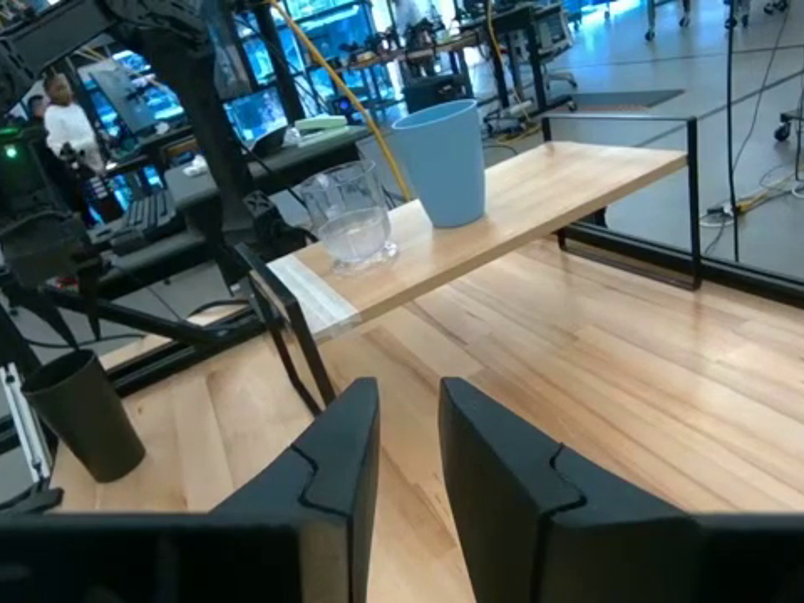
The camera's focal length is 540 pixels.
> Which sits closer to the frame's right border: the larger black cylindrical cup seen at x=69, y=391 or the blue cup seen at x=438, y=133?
the blue cup
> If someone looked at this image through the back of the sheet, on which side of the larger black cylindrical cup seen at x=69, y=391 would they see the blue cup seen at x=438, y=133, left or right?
left
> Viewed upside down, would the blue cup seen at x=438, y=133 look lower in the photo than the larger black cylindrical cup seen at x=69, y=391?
yes
